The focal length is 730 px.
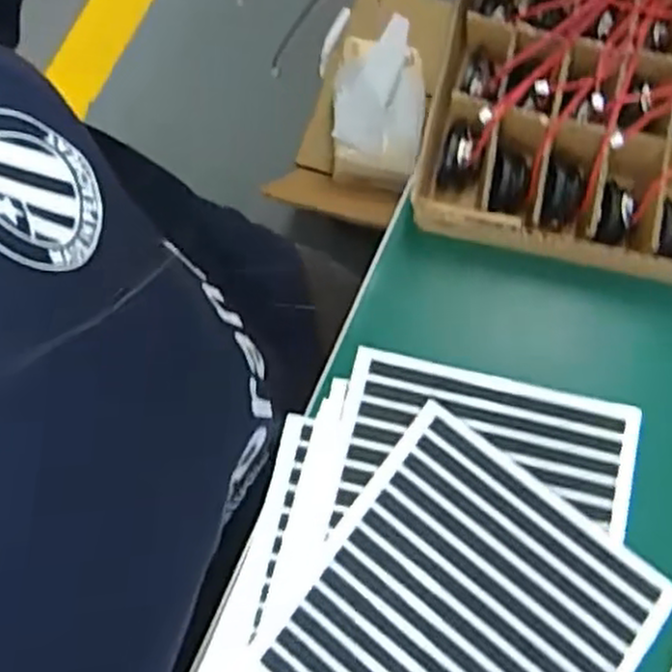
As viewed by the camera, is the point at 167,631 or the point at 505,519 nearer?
the point at 167,631

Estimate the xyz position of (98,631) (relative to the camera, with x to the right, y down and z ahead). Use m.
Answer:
(-0.071, 0.089, 0.266)

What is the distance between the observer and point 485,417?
318 mm

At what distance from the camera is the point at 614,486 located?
0.305 meters

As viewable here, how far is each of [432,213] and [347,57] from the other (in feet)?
1.927

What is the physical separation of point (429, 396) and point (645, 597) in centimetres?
11.5

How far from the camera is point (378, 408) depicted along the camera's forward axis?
32.5 centimetres

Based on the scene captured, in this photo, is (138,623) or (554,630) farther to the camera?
(554,630)

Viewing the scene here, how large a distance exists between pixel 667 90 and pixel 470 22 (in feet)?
0.299

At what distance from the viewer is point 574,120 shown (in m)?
0.287

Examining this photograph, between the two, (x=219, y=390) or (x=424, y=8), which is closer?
(x=219, y=390)

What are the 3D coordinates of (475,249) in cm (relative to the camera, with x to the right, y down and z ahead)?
(6.7, -4.2, 33.9)

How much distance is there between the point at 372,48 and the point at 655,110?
551 mm

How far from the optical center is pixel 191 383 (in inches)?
10.94

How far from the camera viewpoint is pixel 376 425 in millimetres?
324

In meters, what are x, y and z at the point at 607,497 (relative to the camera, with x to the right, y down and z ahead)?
(0.114, 0.064, 0.305)

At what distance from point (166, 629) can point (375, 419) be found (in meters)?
0.105

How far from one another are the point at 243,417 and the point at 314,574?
2.89 inches

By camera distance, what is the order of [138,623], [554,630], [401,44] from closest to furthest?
[138,623]
[554,630]
[401,44]

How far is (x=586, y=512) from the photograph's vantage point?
0.305m

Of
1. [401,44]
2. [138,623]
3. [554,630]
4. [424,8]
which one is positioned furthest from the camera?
[424,8]

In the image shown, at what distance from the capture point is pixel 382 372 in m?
0.326

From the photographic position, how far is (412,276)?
0.340m
